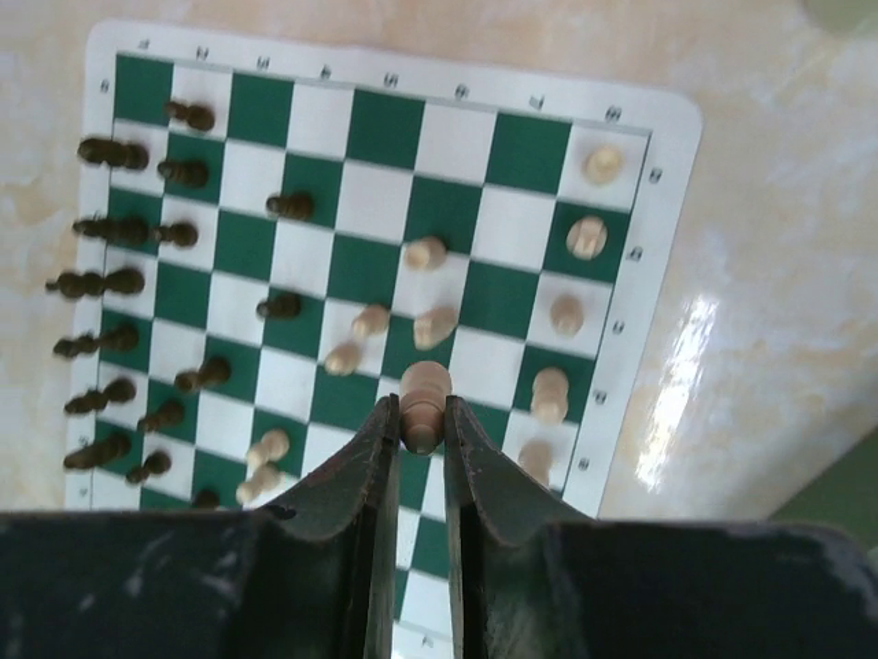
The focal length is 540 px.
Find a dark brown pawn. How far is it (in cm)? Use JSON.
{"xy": [214, 371], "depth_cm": 31.0}
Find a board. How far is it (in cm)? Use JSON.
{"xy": [406, 147], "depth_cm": 27.7}
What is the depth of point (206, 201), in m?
0.306
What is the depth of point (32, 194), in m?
0.330
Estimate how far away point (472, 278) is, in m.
0.280
